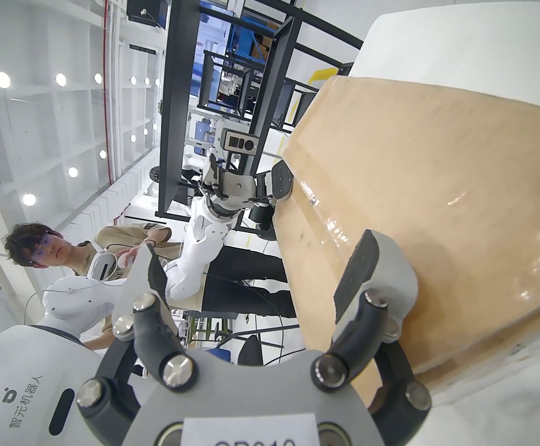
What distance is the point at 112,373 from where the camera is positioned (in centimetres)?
6.4

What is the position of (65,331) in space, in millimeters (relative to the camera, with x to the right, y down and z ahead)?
(-402, 216, 394)

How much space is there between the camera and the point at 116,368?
0.216ft

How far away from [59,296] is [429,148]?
2.096ft

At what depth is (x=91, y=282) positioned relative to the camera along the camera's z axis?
0.473 m

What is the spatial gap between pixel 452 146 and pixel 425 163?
1.5 centimetres

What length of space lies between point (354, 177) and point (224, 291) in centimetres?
88.2

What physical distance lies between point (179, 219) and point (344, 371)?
876mm

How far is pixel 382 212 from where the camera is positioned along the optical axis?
128 mm

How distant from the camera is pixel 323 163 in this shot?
8.10 inches

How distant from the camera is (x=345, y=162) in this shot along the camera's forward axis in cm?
17.6

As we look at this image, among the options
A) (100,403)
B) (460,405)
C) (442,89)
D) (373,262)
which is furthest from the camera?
(460,405)

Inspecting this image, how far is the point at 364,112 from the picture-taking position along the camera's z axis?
17.0 centimetres

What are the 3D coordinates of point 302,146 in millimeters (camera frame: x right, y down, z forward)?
(50, -98, 257)

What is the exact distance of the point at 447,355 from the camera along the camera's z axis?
0.076 meters

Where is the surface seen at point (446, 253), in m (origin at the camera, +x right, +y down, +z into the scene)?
(0.086, 0.013, 0.091)

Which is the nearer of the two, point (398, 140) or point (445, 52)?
point (398, 140)

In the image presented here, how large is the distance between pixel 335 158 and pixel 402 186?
8.2cm

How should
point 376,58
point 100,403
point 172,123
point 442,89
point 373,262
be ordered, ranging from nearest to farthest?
point 100,403
point 373,262
point 442,89
point 376,58
point 172,123

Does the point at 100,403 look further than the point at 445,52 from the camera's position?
No

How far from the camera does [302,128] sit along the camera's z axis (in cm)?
27.5

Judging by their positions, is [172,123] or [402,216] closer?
[402,216]

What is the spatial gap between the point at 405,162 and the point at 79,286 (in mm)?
627
